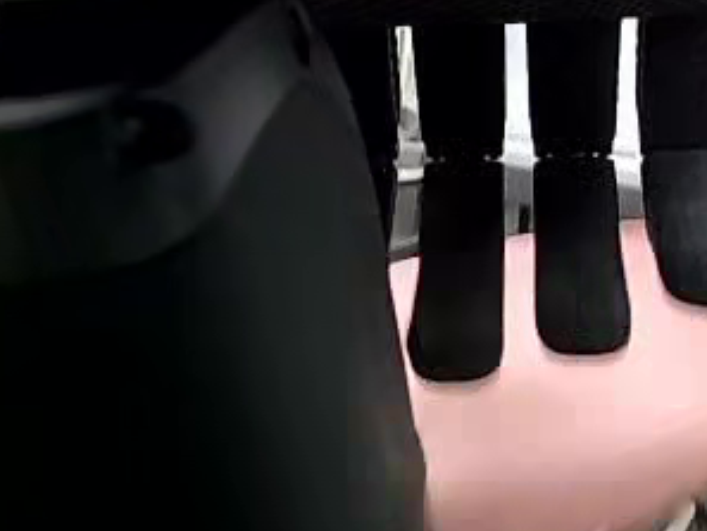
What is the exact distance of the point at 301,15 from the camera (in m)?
0.064

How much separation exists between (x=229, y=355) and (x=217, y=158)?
15 mm

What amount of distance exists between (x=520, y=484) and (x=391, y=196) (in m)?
0.056

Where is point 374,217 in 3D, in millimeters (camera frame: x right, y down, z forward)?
(2, -5, 69)

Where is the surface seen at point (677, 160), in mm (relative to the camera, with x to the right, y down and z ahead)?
(56, -18, 118)

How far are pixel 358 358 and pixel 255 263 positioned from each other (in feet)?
0.049

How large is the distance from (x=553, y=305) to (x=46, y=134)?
0.091m

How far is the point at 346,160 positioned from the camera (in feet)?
0.214

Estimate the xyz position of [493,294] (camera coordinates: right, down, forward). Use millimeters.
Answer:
(24, 5, 121)

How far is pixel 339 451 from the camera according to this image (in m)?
0.067

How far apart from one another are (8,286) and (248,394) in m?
0.018

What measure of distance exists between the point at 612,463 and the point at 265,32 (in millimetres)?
99

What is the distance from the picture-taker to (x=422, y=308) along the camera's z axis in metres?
0.120

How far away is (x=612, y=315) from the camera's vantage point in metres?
0.120

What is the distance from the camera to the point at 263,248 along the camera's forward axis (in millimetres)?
58

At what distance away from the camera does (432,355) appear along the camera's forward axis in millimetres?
118

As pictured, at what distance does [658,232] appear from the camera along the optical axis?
0.119m

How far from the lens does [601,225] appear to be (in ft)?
0.402
